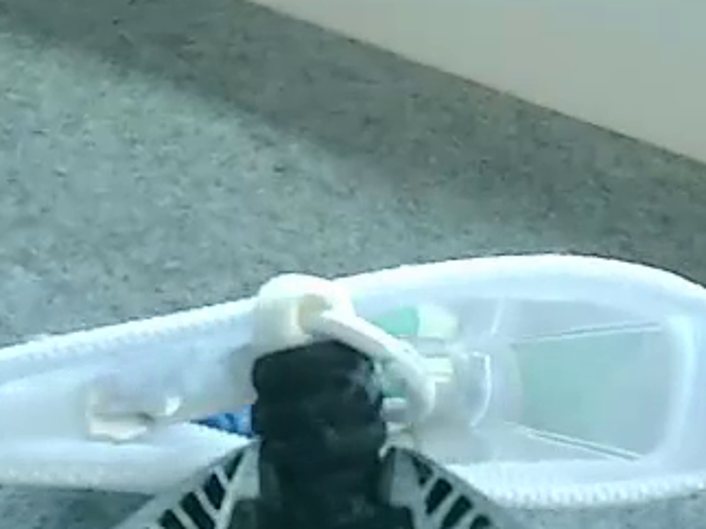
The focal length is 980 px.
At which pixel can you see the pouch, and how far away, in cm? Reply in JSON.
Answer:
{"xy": [584, 381], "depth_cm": 13.6}

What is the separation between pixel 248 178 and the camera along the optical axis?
438 mm

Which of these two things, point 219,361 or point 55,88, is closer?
point 219,361

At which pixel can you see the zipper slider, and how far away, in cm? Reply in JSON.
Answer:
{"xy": [296, 311], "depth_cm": 13.6}

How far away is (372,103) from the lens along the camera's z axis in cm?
49.8

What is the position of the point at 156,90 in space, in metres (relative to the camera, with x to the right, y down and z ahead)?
(-0.094, -0.083, 0.475)

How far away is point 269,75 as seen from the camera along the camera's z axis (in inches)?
19.75

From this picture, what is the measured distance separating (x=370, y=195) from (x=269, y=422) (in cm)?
32.2

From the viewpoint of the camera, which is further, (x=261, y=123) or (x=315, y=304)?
(x=261, y=123)

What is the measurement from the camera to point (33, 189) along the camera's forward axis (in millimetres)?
408

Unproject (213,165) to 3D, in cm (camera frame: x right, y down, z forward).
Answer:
(-6.2, -4.4, 44.0)

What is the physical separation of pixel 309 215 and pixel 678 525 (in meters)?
0.194

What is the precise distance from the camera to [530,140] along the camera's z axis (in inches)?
19.65

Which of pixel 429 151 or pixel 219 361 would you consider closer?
pixel 219 361

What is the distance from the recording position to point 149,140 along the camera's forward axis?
17.57 inches

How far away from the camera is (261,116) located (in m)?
0.474

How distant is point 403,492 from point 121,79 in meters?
0.398

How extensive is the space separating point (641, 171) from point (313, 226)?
184 millimetres

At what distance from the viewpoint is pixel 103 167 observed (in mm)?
426
